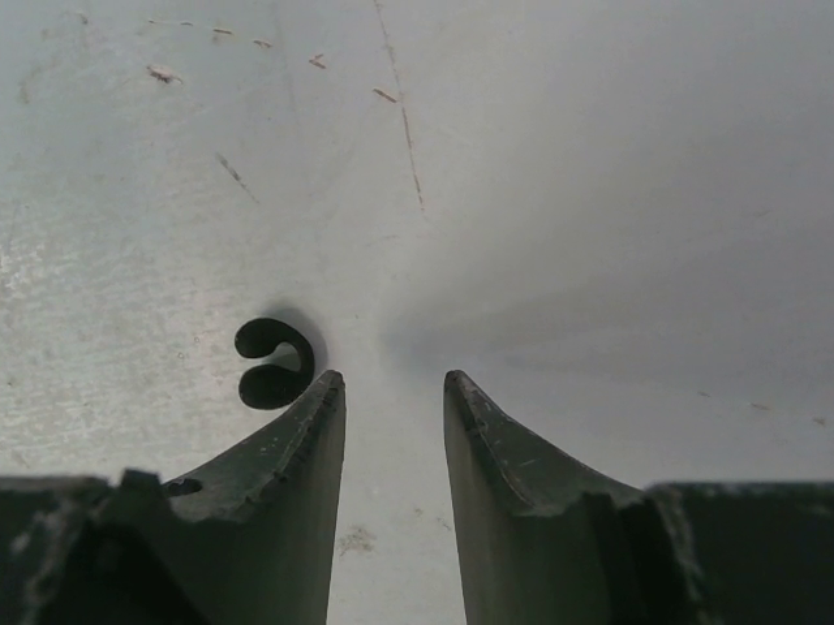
Query: is it lined up with the black earbud within 20 mm or not
Return a boolean.
Result: false
Query: How far in front of the end effector tip, along its axis, is the black earbud in millimeters?
Result: Still 11 mm.
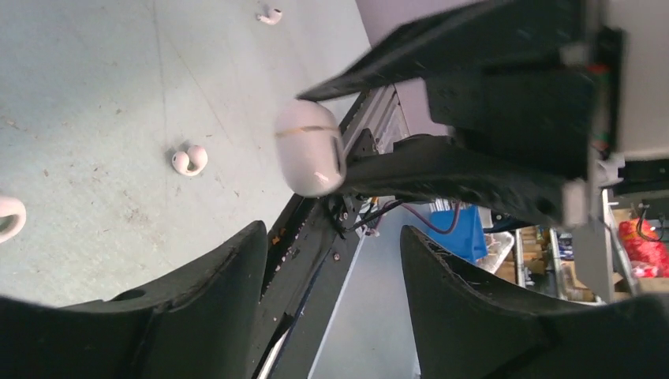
Query: How far in front of the end effector tip, along its axis, is the white earbud at (188,162) in millimeters?
Result: Still 106 mm.
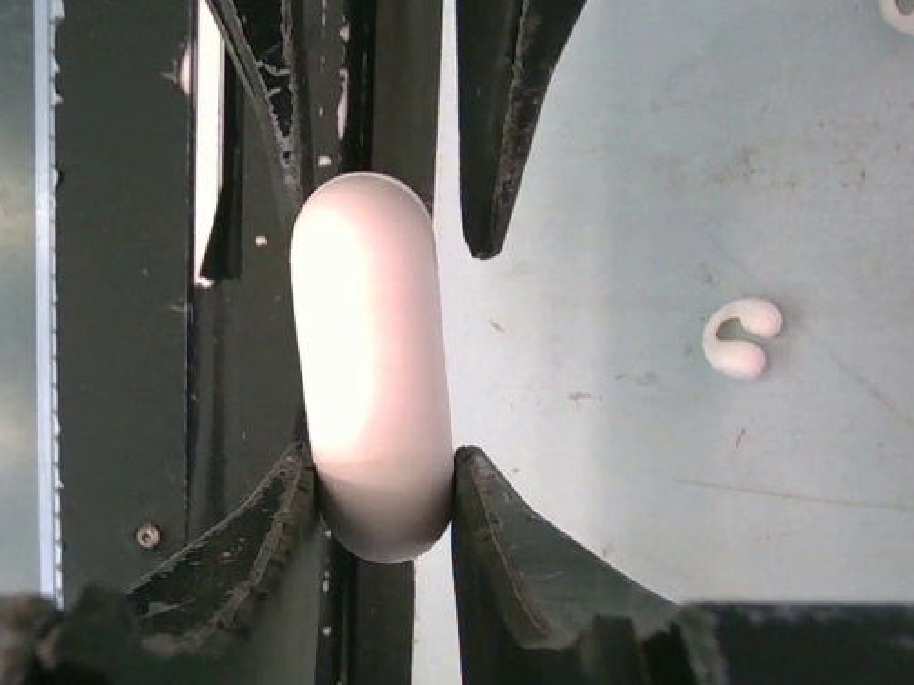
Query: How far in front of the end effector tip, along its axis, is the white C-shaped plastic earbud at (735,357) in millimeters?
Result: Still 90 mm.
